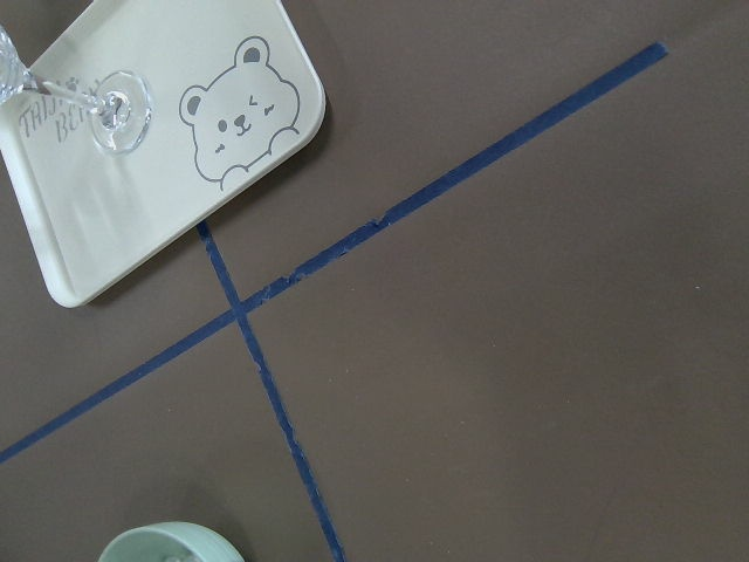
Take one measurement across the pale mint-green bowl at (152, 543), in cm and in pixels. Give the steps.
Physical size ~ 8.2 cm
Opposite edges: (111, 542), (227, 542)
Size in the image = 227 - 111 = 116 px
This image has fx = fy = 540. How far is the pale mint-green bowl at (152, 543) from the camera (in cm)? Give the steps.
Depth = focal length * physical size / size in the image = 540 * 8.2 / 116 = 38.2 cm
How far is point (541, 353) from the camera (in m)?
0.321
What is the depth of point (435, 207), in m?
0.348
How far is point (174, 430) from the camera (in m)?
0.434
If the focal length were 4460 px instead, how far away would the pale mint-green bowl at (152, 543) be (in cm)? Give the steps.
Depth = focal length * physical size / size in the image = 4460 * 8.2 / 116 = 315.3 cm
